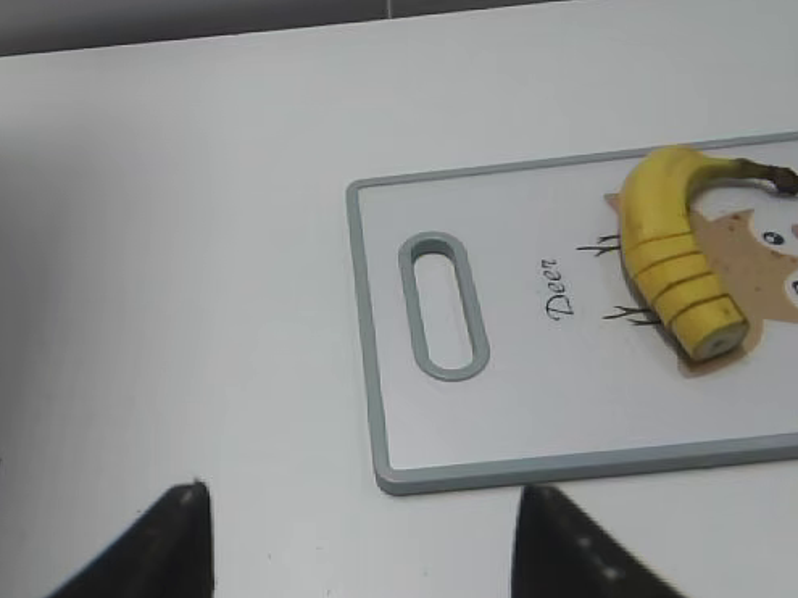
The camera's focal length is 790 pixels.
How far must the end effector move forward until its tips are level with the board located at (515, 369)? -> 28.1 cm
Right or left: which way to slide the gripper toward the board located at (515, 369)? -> right
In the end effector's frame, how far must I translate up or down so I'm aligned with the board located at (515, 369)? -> down by 9.1 cm
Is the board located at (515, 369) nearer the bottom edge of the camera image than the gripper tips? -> no
